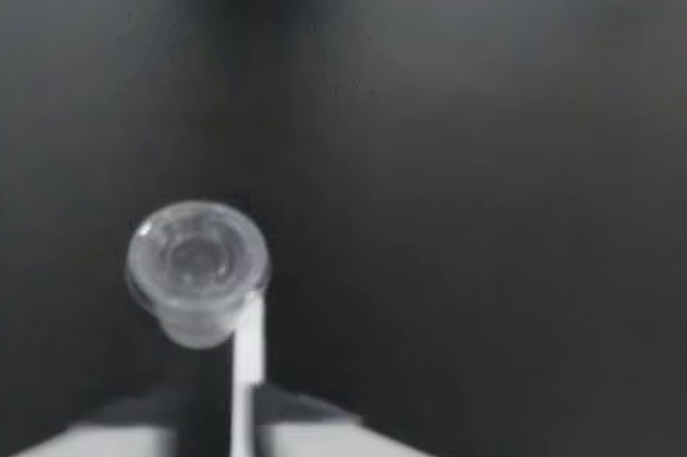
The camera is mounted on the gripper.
* **the plastic cup at x=198, y=266 span across (inches):** 1.6
* **the plastic cup at x=198, y=266 distance to camera (inches):** 11.5
